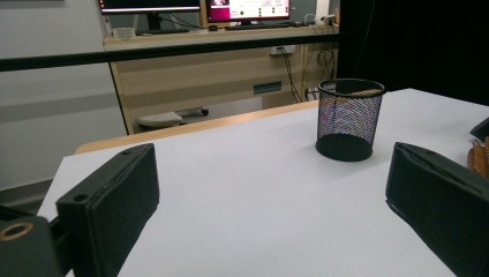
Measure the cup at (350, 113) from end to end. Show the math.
True span ≈ 12.4 cm
Edge pixels: (348, 161), (352, 79)
Apparent span = √((352 − 348)² + (161 − 79)²) = 82 px
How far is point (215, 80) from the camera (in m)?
1.524
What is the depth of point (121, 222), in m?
0.067
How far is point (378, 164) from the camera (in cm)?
34.5
